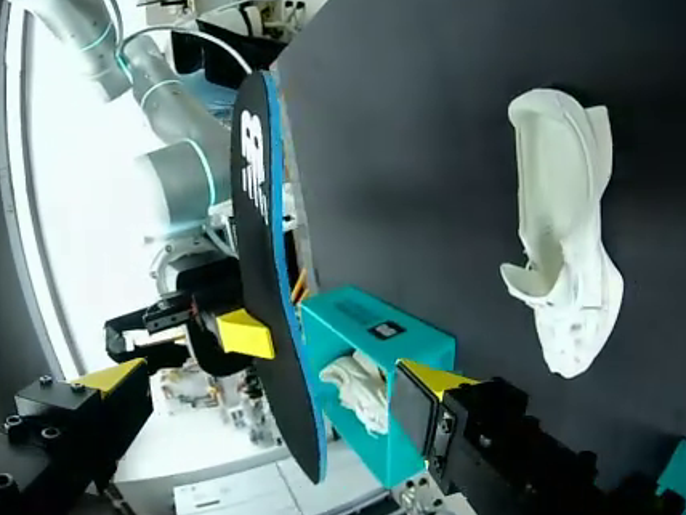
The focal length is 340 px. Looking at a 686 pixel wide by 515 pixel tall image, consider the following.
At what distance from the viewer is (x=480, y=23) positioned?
0.33 m

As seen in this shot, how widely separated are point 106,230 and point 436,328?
2972mm

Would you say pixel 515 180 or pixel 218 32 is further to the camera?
pixel 218 32

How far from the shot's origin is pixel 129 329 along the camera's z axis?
2009 mm

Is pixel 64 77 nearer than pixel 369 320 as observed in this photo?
No

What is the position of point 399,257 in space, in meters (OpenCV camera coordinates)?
(0.107, 0.001, 0.632)

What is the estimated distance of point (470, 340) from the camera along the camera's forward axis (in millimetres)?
505

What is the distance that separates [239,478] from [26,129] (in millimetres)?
3982

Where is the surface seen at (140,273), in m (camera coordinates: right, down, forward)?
(-1.822, 0.169, 2.682)

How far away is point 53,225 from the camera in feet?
7.34

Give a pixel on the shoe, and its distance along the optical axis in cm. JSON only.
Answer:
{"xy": [564, 230], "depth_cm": 27.3}

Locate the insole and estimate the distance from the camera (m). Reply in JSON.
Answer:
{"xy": [262, 215], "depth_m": 0.157}

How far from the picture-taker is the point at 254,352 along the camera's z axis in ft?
0.65

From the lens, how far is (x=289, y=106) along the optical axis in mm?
901

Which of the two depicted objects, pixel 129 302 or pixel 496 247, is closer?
pixel 496 247

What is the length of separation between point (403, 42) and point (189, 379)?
3.47 m

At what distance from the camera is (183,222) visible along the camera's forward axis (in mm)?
389

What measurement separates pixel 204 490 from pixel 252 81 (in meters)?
3.53

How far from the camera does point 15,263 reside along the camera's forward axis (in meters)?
1.83
